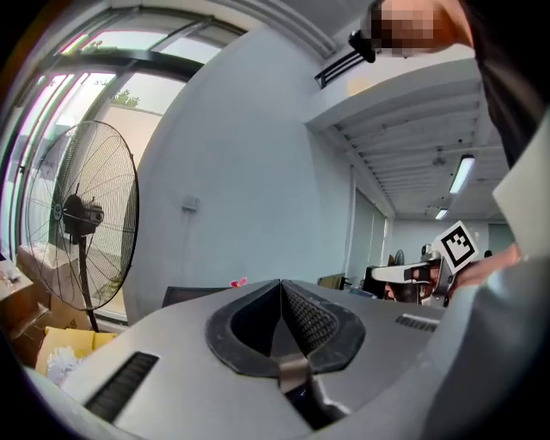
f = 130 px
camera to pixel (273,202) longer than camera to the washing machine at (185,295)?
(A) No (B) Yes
B

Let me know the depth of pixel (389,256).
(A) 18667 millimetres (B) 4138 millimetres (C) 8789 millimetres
B

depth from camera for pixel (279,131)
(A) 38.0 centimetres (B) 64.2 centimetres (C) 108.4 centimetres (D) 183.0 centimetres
C

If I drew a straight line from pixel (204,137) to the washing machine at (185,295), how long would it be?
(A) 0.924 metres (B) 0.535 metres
A

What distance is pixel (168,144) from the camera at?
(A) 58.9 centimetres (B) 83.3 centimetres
A

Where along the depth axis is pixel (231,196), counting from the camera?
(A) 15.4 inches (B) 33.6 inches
B

